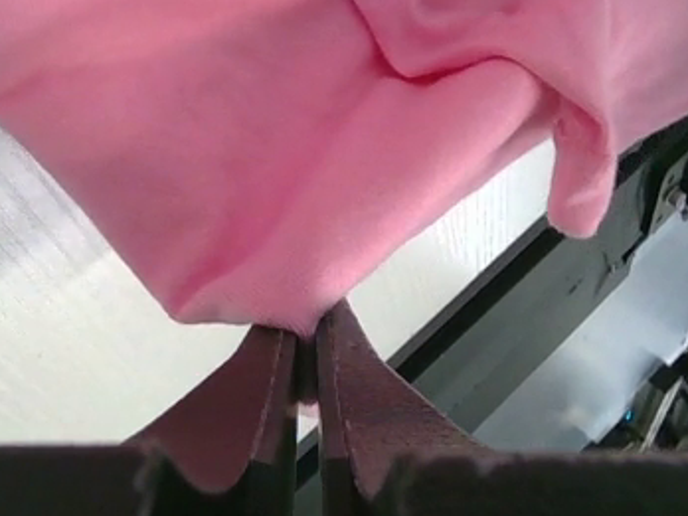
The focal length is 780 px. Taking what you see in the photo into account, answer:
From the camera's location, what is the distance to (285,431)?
82mm

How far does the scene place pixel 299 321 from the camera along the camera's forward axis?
0.409ft

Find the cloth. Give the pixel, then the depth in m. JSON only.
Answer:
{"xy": [273, 24], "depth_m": 0.175}

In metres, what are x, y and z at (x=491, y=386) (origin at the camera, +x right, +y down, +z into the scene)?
(0.084, 0.075, 0.455)

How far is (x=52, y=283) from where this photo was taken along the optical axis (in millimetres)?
176

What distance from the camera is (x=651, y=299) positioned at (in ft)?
2.056

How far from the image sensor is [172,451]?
75 millimetres

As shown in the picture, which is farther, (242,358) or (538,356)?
(538,356)

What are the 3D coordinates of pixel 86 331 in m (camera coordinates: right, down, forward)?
(-0.066, 0.019, 0.195)

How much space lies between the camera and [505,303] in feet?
1.302

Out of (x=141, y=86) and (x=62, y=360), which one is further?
(x=62, y=360)

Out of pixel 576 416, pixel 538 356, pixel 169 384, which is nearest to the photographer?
pixel 169 384

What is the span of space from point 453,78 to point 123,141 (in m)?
0.082

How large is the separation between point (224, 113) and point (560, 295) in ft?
1.050

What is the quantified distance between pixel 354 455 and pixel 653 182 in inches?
16.35

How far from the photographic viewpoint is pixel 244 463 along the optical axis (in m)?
0.072

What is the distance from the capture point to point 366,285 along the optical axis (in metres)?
0.287

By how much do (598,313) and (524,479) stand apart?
1.737ft
